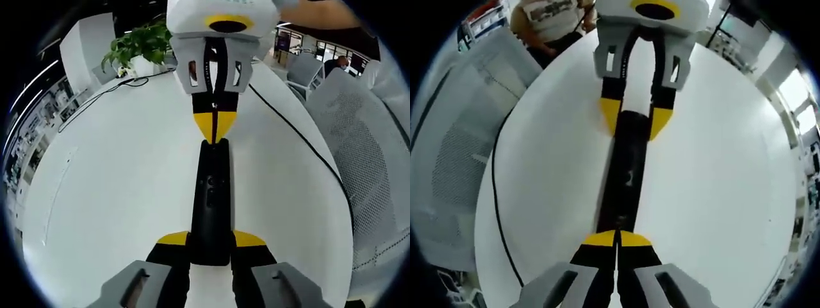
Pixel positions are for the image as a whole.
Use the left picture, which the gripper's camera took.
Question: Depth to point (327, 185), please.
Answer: Roughly 15.0 centimetres.

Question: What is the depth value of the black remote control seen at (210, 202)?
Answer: Somewhere near 14.6 centimetres.

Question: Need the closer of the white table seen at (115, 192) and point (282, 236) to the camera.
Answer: The nearer one is point (282, 236).

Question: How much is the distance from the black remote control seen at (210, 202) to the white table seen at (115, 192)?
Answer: My estimate is 14.1 centimetres.

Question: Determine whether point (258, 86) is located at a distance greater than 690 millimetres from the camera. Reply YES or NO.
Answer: NO

